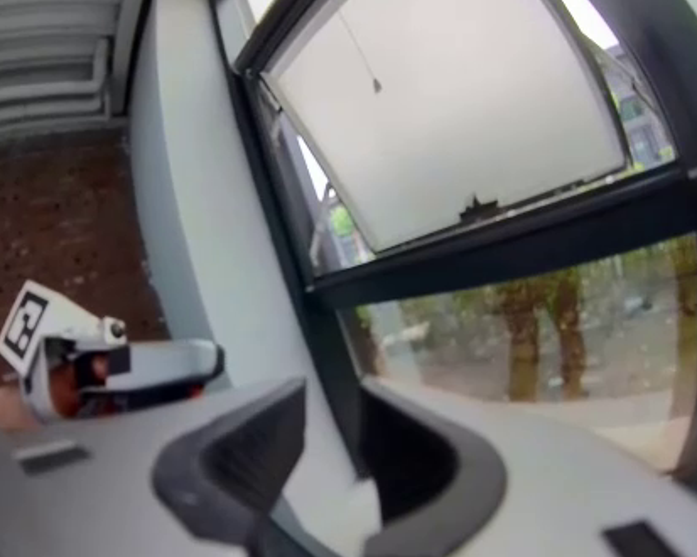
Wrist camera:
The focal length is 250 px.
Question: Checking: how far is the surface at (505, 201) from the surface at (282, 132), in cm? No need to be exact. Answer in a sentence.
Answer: The surface at (505, 201) and the surface at (282, 132) sit about 71 cm from each other.

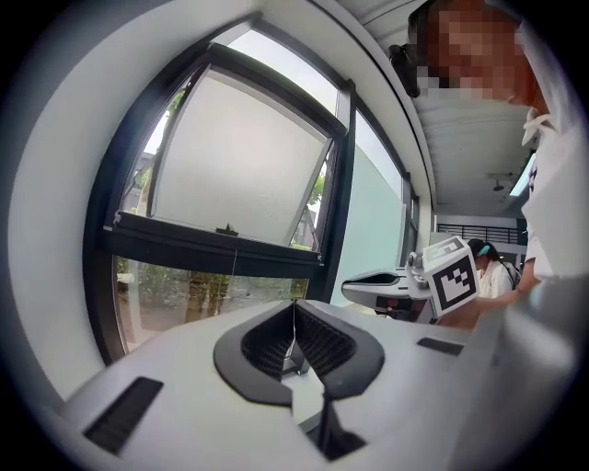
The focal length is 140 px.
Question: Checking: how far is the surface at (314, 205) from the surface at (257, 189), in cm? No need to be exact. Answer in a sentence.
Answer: The surface at (314, 205) and the surface at (257, 189) sit about 34 cm from each other.

